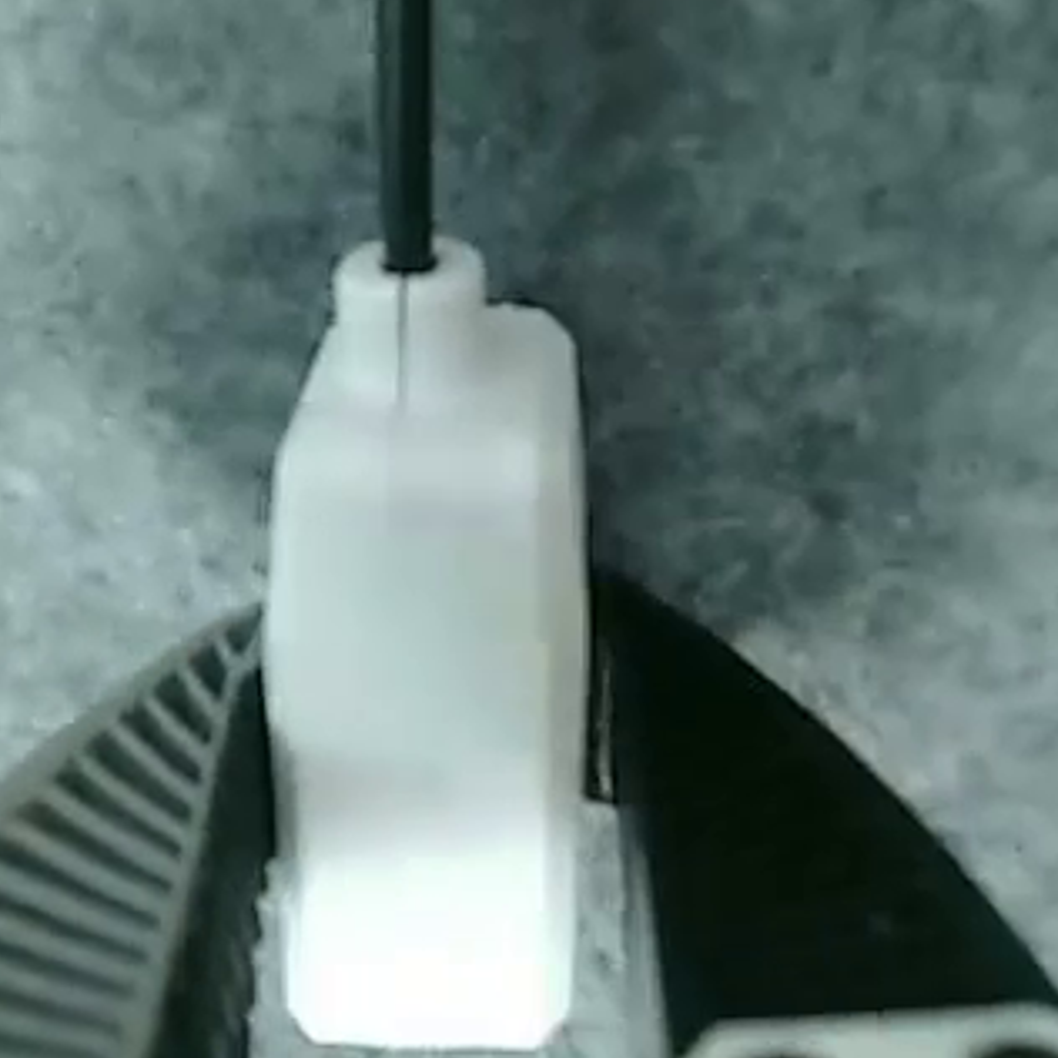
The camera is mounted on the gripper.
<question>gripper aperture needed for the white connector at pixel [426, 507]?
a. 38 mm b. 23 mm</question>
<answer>b</answer>
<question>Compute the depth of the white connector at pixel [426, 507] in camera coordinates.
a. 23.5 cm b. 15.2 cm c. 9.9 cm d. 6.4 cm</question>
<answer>c</answer>
